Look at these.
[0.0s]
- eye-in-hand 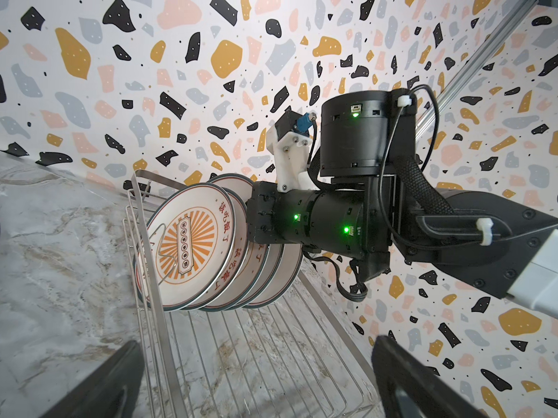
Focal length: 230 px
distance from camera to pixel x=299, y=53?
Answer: 53.9 centimeters
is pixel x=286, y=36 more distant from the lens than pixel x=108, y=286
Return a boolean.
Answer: True
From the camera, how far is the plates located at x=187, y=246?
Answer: 31.9 centimeters
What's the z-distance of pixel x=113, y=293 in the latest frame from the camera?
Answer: 29.7 centimeters
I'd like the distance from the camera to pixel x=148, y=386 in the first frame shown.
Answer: 24.1 centimeters
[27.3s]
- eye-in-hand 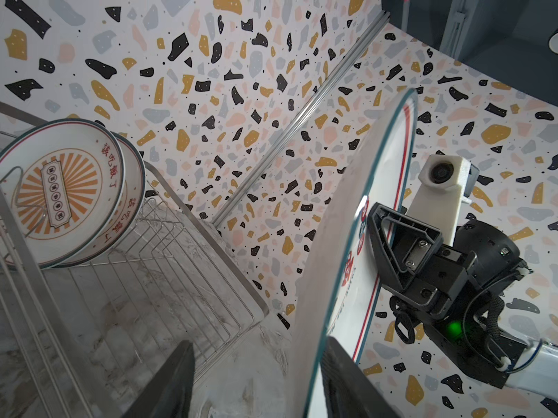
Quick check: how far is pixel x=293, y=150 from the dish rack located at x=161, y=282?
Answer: 67.6 centimeters
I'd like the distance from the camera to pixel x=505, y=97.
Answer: 77.8 centimeters
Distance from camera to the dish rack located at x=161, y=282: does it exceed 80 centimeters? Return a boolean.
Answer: False
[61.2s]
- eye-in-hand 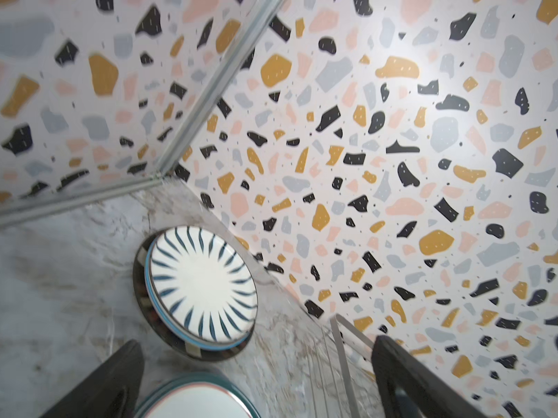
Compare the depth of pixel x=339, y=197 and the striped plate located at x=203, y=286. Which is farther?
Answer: Pixel x=339, y=197
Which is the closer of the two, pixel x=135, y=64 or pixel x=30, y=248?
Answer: Pixel x=30, y=248
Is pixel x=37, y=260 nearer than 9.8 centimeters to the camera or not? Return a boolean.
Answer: False
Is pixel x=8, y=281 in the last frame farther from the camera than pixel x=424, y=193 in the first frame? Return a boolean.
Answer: True
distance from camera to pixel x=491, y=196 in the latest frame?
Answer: 52.5 centimeters
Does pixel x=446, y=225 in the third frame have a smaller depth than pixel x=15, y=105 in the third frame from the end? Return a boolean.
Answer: False
